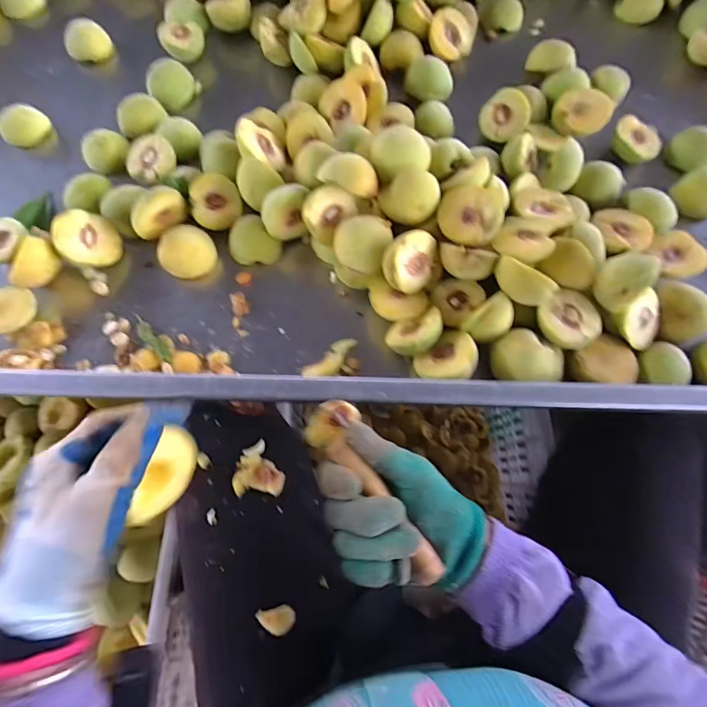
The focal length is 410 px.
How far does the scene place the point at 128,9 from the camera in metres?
0.596

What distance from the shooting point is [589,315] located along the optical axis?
40.0 cm

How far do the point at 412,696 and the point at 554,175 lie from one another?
492mm

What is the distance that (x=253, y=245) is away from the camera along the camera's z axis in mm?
444

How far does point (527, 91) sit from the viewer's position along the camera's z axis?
0.492 m

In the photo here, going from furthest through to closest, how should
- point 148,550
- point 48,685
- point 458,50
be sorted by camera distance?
point 458,50, point 148,550, point 48,685

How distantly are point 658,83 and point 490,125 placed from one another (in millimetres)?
280

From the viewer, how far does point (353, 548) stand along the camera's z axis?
0.878 feet

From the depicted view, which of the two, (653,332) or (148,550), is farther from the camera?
(148,550)

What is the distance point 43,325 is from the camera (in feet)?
1.329

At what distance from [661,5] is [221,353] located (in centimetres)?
74.0

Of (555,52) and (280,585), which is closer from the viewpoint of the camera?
(280,585)

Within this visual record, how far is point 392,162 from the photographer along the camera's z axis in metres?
0.400

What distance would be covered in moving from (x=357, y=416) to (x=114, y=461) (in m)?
0.161

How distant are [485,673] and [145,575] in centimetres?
38.7

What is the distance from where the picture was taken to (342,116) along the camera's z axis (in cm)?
49.1

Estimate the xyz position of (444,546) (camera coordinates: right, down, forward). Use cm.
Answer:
(6.4, 13.6, 28.5)

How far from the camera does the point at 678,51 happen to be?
556 millimetres

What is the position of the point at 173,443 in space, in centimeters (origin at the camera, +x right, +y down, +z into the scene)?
(-12.6, 6.3, 28.4)

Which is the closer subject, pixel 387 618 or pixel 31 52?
pixel 387 618

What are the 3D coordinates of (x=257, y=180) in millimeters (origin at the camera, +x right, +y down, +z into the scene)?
(-101, -183, 430)

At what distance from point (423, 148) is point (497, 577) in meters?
0.379

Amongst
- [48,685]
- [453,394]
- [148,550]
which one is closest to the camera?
[48,685]
